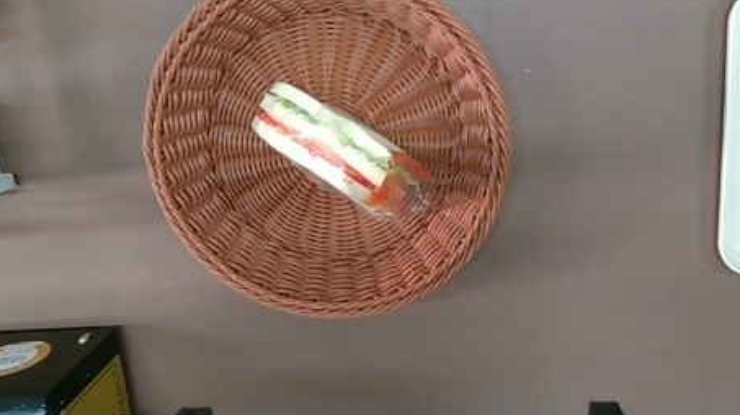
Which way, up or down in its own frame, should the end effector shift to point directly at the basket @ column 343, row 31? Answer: up
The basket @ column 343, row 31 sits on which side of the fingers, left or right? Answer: left
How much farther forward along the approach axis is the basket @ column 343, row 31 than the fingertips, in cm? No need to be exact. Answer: about 39cm
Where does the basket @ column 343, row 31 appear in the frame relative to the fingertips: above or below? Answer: above
